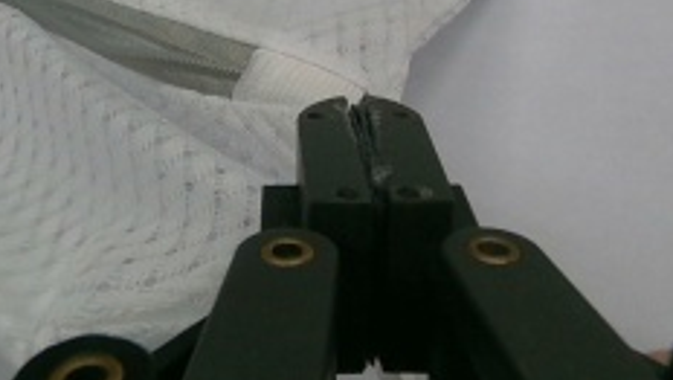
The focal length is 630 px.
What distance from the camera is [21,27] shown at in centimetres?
19.5

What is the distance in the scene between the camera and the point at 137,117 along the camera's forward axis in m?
0.173

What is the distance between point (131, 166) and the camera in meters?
0.169

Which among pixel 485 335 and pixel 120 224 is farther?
pixel 120 224

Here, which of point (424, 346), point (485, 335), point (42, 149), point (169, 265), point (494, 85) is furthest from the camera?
point (494, 85)

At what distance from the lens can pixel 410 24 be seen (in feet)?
0.664

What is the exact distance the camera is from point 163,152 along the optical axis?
16.8 cm

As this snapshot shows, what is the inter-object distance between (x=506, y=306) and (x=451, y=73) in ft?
0.496

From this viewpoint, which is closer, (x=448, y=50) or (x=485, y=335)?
(x=485, y=335)

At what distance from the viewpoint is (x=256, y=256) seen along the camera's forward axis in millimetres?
73

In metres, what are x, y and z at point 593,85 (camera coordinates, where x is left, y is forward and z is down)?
(-0.083, 0.203, -0.034)

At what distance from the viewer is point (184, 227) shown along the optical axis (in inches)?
6.25

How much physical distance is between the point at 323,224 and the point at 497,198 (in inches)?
4.25

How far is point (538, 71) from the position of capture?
207 millimetres

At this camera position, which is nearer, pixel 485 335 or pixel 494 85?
pixel 485 335

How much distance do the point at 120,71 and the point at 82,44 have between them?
2.2 cm

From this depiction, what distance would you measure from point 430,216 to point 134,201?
0.108m

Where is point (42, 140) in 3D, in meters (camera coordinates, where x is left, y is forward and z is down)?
(0.085, 0.179, -0.014)

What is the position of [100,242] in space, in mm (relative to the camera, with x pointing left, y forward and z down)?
(61, 162, 13)

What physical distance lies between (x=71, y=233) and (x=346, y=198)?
10.9 centimetres

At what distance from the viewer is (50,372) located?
0.057 metres

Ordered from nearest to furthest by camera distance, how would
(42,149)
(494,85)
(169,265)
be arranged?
(169,265)
(42,149)
(494,85)

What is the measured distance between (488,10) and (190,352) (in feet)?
0.629
